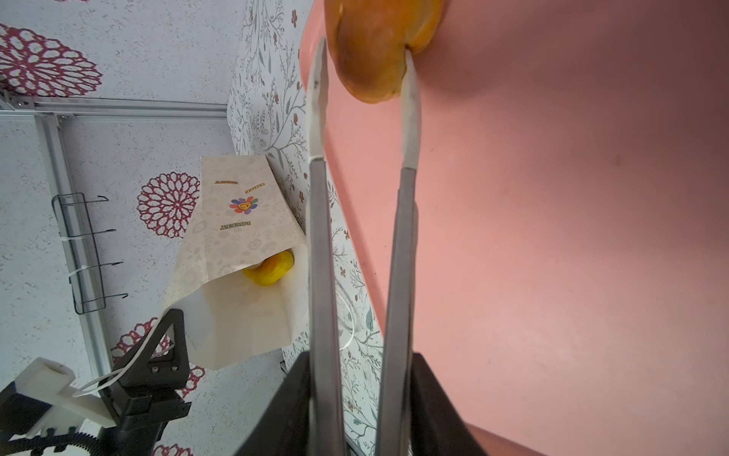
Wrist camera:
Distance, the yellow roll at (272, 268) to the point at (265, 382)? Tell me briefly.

Roughly 19.3 in in a straight line.

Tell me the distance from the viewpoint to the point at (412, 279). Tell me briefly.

Roughly 3.2 in from the viewpoint.

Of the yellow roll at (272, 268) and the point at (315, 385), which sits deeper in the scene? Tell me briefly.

The yellow roll at (272, 268), it's more distant.

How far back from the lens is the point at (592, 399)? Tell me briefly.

It's roughly 5.1 in from the lens.

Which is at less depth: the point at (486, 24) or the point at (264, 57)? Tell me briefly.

Going with the point at (486, 24).

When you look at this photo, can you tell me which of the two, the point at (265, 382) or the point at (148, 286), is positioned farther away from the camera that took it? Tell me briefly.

It would be the point at (265, 382).

